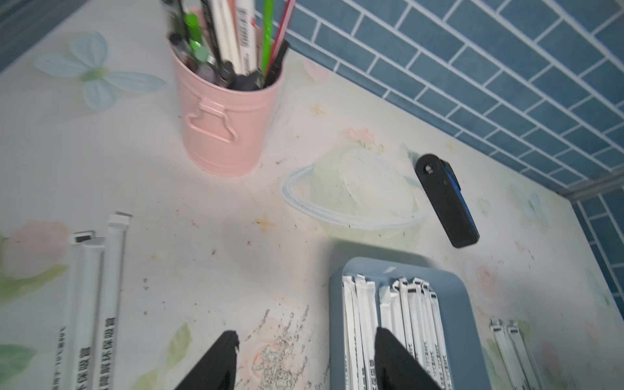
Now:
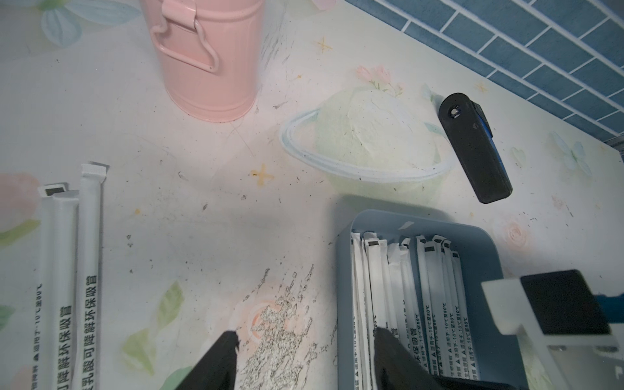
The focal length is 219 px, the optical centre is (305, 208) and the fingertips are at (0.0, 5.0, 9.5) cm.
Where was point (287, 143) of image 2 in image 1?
[286, 195]
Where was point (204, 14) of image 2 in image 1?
[231, 108]
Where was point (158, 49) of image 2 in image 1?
[188, 125]
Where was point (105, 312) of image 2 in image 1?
[120, 352]
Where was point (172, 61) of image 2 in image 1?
[198, 134]
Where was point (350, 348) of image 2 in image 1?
[342, 386]
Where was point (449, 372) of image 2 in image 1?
out of view
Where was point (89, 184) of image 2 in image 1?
[114, 232]
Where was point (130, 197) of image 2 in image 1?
[149, 243]
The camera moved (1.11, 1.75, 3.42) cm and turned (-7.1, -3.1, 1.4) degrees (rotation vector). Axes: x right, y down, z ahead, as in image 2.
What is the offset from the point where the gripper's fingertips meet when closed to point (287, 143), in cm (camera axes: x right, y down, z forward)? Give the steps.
In image 1: (286, 195)
Lens distortion: small, but non-square pixels can throw off triangulation
Depth by eye ≈ 24.8 cm
Right of the camera ≈ -2.0 cm
Down from the camera ≈ -6.8 cm
Offset = (right, down, depth) - fingertips = (-2.0, -6.8, 24.8) - (0.0, 5.0, 9.5) = (-2.0, -11.8, 15.3) cm
Is that point where the fingertips would close? no
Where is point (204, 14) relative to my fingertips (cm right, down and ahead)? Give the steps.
In image 1: (231, 108)
Lens distortion: small
Without the rotation = (231, 108) rotated by (7.1, 3.1, -1.4) degrees = (237, 77)
Parallax in y = 77 - 14 = 63 px
Pixels from centre = 77 - 208 = -131 px
Depth = (focal length · move down - pixels from centre · move ahead) / parallax = (219 · 1.75 - (-131) · 3.42) / 63 = (383.25 - (-448.02)) / 63 = 831.27 / 63 = 13.2 cm
Right of the camera ≈ -6.0 cm
Down from the camera ≈ -11.0 cm
Offset = (right, down, depth) - fingertips = (-6.0, -11.0, 13.2) - (0.0, 5.0, 9.5) = (-6.0, -16.0, 3.7) cm
Is that point where the fingertips would close? no
